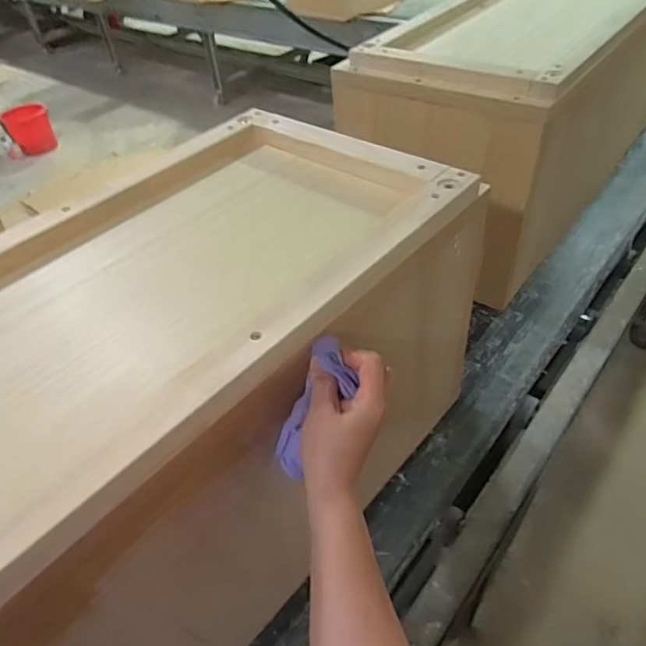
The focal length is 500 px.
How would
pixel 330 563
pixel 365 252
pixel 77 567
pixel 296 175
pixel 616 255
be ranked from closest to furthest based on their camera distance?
pixel 77 567
pixel 330 563
pixel 365 252
pixel 296 175
pixel 616 255

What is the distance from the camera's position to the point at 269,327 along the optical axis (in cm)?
40.5

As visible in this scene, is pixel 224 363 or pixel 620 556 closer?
pixel 224 363

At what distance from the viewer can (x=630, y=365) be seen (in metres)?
1.767

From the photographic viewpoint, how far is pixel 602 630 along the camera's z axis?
3.726ft

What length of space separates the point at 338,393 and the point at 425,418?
36.2 centimetres

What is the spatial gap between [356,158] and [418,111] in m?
0.304

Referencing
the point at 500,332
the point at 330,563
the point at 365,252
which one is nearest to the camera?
the point at 330,563

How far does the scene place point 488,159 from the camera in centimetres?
81.9

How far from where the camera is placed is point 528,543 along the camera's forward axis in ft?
4.588

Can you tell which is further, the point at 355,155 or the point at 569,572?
the point at 569,572

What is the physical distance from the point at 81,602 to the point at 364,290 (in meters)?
0.325

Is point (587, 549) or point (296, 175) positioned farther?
point (587, 549)

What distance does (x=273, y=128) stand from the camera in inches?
27.01

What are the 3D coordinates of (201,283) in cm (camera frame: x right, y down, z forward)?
(-12.2, -4.0, 49.8)

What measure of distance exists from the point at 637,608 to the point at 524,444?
0.817m

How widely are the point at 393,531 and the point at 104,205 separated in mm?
575

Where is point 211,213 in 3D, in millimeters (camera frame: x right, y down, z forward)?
(-134, -131, 598)

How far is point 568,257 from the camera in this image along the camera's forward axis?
107.4 centimetres

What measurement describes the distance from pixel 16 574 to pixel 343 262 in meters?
0.334

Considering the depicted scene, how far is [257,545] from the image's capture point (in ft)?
1.674

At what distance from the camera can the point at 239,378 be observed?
37.4 cm

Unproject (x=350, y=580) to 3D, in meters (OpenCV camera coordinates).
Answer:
(0.020, 0.186, 0.355)
